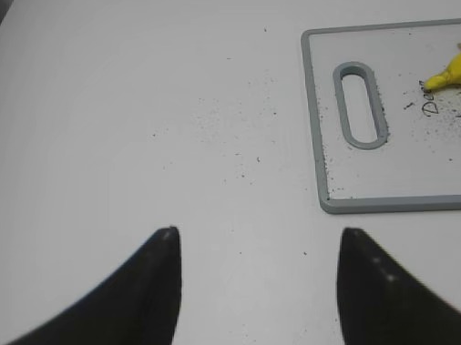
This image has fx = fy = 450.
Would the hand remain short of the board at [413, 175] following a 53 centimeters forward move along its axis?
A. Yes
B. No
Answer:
B
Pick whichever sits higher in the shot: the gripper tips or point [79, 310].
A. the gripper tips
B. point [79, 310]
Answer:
A
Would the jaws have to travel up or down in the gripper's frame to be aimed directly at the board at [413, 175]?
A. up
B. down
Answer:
B
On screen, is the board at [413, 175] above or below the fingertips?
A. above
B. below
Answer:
A
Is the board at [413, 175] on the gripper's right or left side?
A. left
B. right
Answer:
B
